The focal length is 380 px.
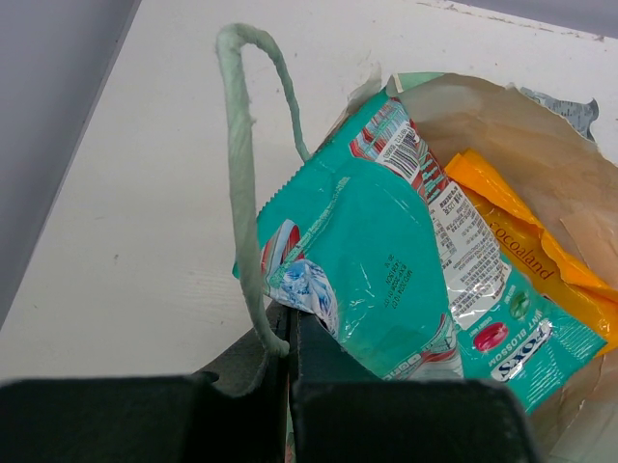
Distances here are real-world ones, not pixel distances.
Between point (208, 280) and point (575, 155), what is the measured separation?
33.1 centimetres

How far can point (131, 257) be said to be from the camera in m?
0.393

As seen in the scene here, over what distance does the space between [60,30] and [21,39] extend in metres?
0.060

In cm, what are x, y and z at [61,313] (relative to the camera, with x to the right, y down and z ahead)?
(-25.3, 7.8, 37.0)

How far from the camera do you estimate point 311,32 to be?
1.675 ft

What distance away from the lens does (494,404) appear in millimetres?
34

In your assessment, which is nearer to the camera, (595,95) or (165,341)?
(165,341)

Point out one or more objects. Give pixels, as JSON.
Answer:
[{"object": "string handle", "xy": [239, 174]}]

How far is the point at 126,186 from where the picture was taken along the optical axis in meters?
0.416

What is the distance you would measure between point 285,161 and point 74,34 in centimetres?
28.9

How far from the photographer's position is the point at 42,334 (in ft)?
1.189

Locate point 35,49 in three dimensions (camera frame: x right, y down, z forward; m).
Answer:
(-0.290, -0.191, 0.385)

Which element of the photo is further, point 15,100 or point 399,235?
point 15,100

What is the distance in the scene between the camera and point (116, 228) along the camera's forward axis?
1.315ft

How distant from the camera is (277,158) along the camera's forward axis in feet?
1.463

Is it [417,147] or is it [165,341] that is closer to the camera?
[417,147]

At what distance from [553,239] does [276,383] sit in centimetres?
20.8

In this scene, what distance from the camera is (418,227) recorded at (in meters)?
0.147
